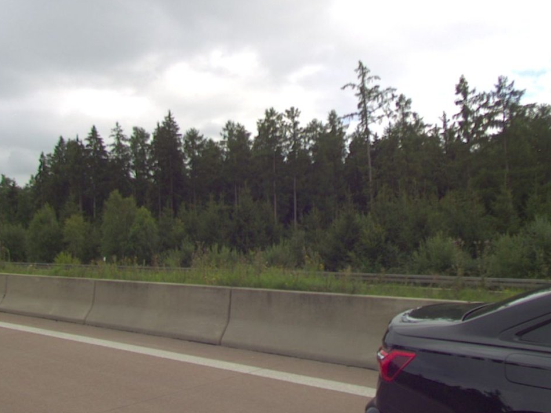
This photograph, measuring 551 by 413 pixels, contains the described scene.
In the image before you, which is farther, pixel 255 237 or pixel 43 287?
pixel 255 237

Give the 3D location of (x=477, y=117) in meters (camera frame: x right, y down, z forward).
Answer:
(27.04, -11.58, 79.52)

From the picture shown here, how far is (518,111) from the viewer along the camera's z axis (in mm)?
76847

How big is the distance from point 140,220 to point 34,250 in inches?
861

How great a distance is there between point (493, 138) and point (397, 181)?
1635cm

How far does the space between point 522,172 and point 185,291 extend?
7670 cm

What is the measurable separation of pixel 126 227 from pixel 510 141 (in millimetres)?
51577

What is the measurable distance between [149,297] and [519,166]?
78.2 m

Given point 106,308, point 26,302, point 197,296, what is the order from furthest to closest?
point 26,302 > point 106,308 > point 197,296

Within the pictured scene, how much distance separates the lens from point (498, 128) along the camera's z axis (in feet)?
268

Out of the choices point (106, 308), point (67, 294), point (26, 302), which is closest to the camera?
point (106, 308)

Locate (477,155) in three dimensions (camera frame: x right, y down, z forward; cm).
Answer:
(2725, -663, 7969)

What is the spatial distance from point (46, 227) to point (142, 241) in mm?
22171

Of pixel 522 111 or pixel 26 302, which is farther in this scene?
pixel 522 111

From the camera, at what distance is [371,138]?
76194mm

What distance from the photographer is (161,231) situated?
75.2 meters

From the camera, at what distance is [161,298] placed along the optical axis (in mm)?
9304

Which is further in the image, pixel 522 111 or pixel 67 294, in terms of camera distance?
pixel 522 111

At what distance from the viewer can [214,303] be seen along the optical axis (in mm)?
8511

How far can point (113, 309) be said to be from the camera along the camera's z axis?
1006 centimetres

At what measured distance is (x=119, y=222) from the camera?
214ft

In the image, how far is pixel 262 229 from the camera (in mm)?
61075

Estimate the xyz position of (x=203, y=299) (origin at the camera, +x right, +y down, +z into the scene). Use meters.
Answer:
(-1.09, 1.37, 8.66)
